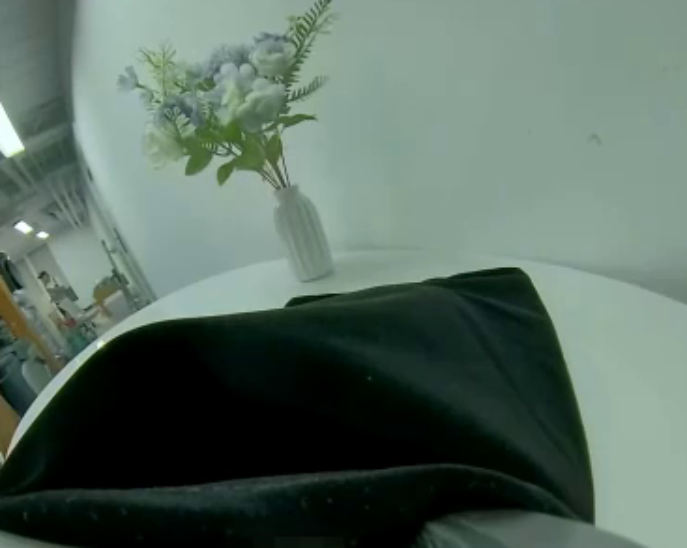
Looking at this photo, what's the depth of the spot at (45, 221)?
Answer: I'd say 276.2 cm.
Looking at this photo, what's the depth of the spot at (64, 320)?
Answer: I'd say 271.6 cm.
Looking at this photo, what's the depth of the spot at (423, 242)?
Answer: I'd say 39.3 cm.
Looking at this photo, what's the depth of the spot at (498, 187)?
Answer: I'd say 30.2 cm.
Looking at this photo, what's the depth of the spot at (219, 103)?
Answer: I'd say 24.5 cm.
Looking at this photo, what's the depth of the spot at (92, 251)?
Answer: I'd say 328.6 cm.
